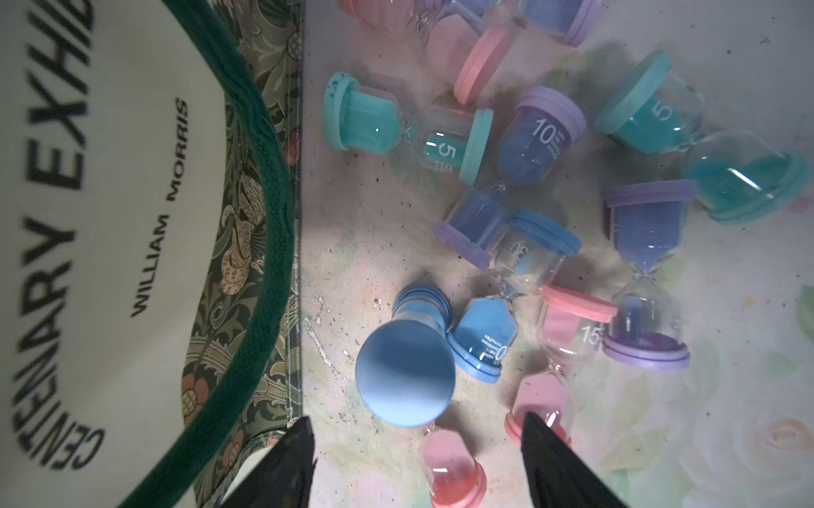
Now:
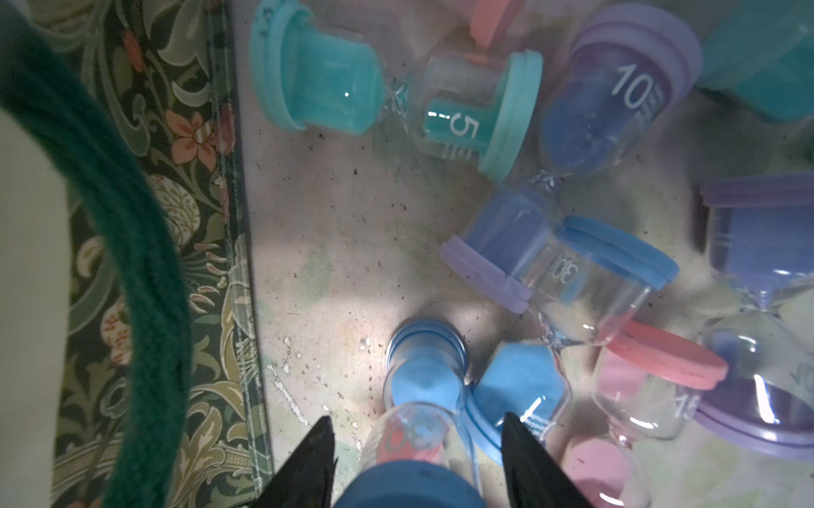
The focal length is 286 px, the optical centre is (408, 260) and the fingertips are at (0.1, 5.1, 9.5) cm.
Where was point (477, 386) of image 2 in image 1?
[456, 329]
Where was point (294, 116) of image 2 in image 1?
[343, 142]
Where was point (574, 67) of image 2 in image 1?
[515, 118]
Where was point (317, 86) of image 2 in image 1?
[358, 124]
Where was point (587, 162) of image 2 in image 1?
[523, 175]
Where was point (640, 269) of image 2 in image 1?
[557, 242]
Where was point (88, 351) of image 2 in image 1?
[215, 274]
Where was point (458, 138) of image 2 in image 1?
[443, 158]
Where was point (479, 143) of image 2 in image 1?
[456, 161]
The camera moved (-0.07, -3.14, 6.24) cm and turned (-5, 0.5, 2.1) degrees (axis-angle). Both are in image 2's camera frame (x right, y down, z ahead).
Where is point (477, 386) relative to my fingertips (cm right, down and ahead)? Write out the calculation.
Same point in image 1: (456, 329)
Lens distortion: small
Without the rotation = (456, 329) rotated by (5, -0.5, -2.1) degrees = (455, 301)
Disparity in y = 301 - 386 = -85 px
Pixels from centre = 301 - 260 = 41 px
Depth = (focal length × move down - pixels from centre × move ahead) / disparity = (286 × (-3.14) - 41 × 6.24) / (-85) = (-898.04 - 255.84) / (-85) = -1153.88 / (-85) = 13.6 cm
Right of the camera ≈ 3.3 cm
Down from the camera ≈ 5.6 cm
Offset = (right, down, depth) - fingertips = (3.3, 5.6, 13.6) - (0.1, 5.1, 9.5) = (3.2, 0.5, 4.1) cm
Between the fingers? no
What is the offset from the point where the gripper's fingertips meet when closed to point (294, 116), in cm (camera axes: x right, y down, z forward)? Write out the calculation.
Same point in image 1: (343, 142)
Lens distortion: small
Without the rotation = (343, 142) rotated by (5, -0.5, -2.1) degrees = (333, 114)
Disparity in x = 333 - 294 = 39 px
Pixels from centre = 333 - 408 = -75 px
Depth = (focal length × move right - pixels from centre × move ahead) / disparity = (286 × (-0.07) - (-75) × 6.24) / 39 = (-20.02 - (-468)) / 39 = 447.98 / 39 = 11.5 cm
Right of the camera ≈ -4.6 cm
Down from the camera ≈ -5.4 cm
Offset = (right, down, depth) - fingertips = (-4.6, -5.4, 11.5) - (0.1, 5.1, 9.5) = (-4.7, -10.5, 2.0) cm
Between the fingers? no
